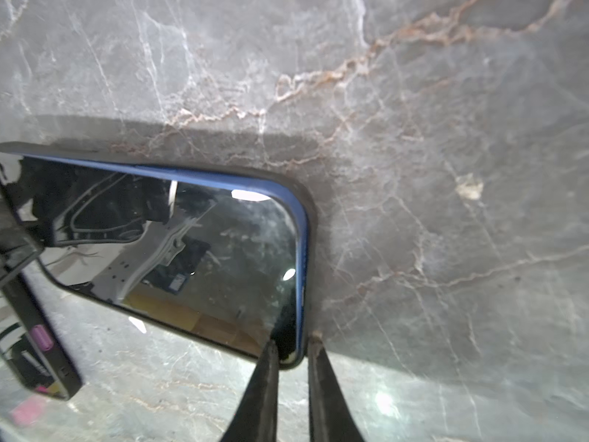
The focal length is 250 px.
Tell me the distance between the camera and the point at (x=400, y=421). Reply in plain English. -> Measured from the camera, the point at (x=400, y=421) is 10 centimeters away.
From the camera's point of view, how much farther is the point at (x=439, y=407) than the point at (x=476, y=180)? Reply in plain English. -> How much farther the point at (x=439, y=407) is than the point at (x=476, y=180) from the camera: 3 centimeters.
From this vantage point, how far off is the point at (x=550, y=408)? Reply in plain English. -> The image puts the point at (x=550, y=408) at a depth of 8 centimeters.
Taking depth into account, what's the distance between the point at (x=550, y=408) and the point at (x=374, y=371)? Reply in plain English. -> The direct distance between the point at (x=550, y=408) and the point at (x=374, y=371) works out to 5 centimeters.
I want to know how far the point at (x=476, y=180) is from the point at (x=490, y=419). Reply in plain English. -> The straight-line distance between the point at (x=476, y=180) and the point at (x=490, y=419) is 8 centimeters.
